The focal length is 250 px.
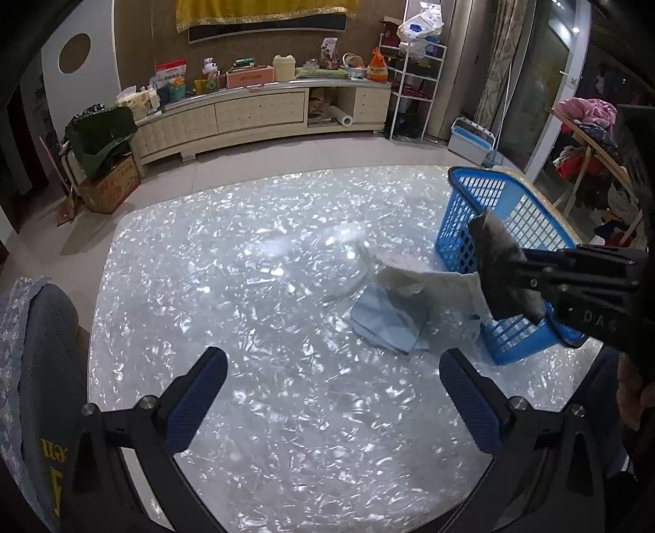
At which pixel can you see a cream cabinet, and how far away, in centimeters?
(262, 111), 124.5 centimeters

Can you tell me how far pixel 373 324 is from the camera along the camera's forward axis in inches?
11.52

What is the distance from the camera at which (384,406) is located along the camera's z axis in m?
0.24

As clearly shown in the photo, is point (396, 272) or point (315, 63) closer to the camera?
point (396, 272)

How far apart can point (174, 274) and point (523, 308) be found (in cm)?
40.9

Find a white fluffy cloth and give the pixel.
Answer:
(426, 283)

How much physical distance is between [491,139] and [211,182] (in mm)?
2080

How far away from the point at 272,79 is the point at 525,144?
2.03 meters

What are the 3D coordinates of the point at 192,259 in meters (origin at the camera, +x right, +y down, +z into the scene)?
(-0.206, -0.023, 0.332)

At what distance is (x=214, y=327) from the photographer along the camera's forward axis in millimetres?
276

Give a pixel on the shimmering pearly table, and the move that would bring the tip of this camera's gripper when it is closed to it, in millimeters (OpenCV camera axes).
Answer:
[246,287], offset (-110, -18, 183)

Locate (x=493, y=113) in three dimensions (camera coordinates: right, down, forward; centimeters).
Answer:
(137.3, -136.1, 145.4)

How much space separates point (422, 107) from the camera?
1583mm

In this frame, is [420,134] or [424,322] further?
[420,134]

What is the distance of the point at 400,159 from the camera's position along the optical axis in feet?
4.79

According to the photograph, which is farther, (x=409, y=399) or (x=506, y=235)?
(x=409, y=399)

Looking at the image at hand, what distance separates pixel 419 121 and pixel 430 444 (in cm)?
210.4

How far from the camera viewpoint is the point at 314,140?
150.6 cm

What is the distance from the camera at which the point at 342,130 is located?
1.55m

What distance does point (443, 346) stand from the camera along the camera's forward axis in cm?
28.5
